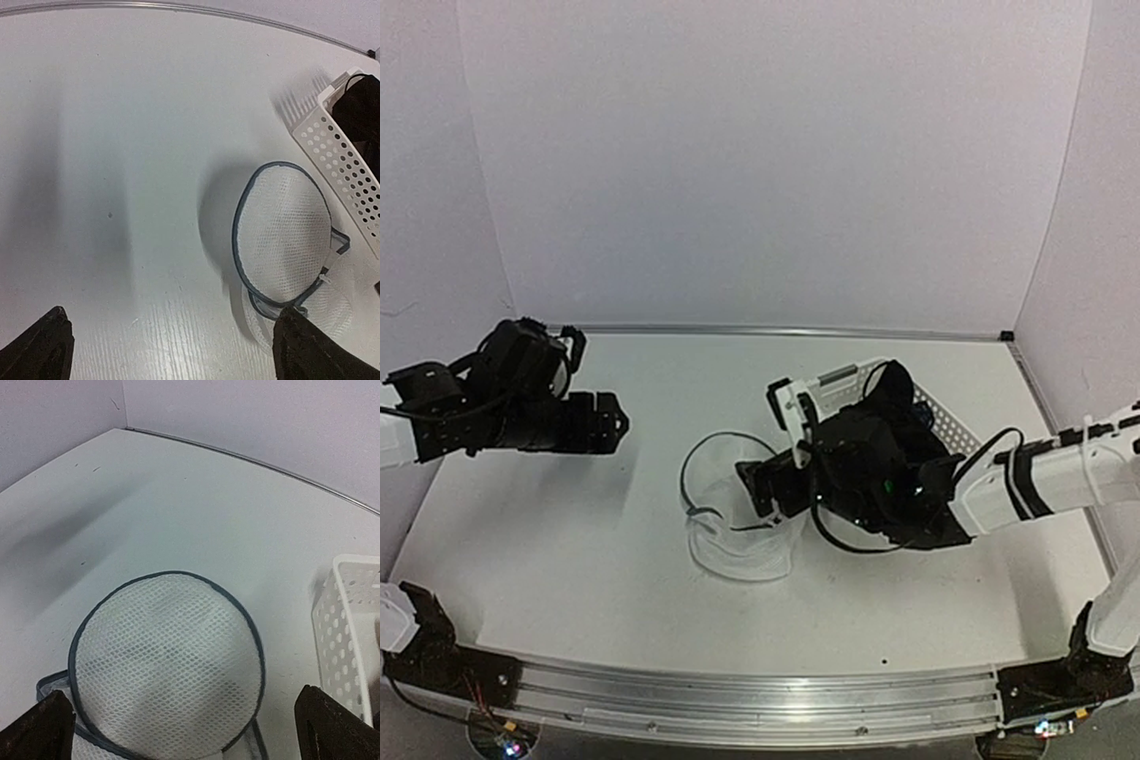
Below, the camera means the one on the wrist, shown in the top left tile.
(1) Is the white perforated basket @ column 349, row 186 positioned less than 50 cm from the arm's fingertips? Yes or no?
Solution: Yes
